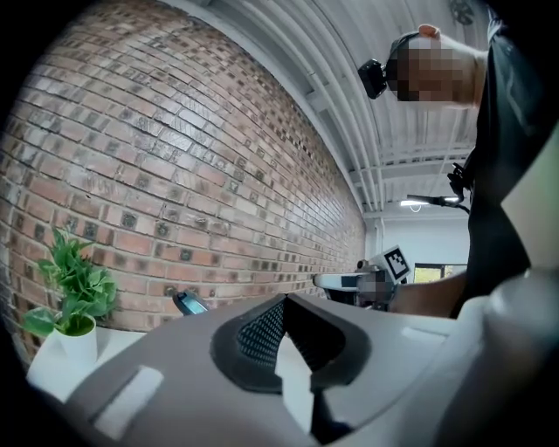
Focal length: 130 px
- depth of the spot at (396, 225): 2707 mm
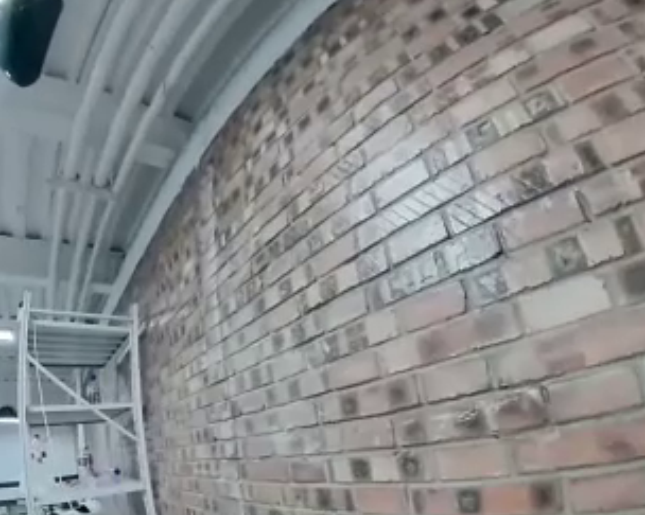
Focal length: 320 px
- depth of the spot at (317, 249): 723 mm
